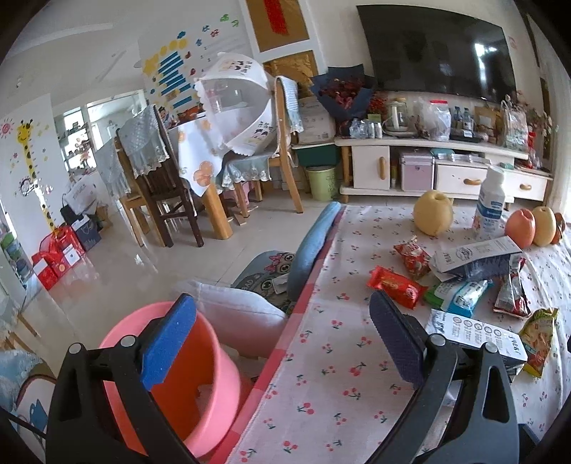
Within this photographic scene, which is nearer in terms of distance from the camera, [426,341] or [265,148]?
[426,341]

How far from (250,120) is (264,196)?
80.2 centimetres

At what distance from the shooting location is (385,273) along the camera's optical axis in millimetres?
262

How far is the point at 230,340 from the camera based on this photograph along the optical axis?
11.85 inches

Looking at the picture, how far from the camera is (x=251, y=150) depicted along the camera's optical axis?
4.137 ft

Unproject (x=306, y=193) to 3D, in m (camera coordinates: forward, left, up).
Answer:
(1.731, -0.196, 0.320)

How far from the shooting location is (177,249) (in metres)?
1.447

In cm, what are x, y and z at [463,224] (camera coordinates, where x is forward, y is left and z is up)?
(33.4, -36.9, 1.7)

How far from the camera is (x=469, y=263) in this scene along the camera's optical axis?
195mm

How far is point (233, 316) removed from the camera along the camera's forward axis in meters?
0.291

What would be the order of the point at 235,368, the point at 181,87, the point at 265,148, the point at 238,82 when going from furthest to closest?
the point at 181,87, the point at 265,148, the point at 238,82, the point at 235,368

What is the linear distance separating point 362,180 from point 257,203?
2.801 feet

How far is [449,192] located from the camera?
1073 mm

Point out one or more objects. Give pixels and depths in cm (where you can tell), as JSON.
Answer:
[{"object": "wooden dining table", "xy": [211, 167], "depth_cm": 116.3}, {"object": "giraffe sticker", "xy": [30, 157]}, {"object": "long white cabinet", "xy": [439, 167], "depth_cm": 103.4}, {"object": "glossy pale tiled floor", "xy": [118, 278], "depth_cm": 130.5}, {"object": "dark television", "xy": [435, 49]}]

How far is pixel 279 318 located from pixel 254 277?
0.370 meters

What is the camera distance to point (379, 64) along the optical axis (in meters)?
1.025

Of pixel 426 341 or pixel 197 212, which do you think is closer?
pixel 426 341

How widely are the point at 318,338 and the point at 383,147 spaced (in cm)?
124.9
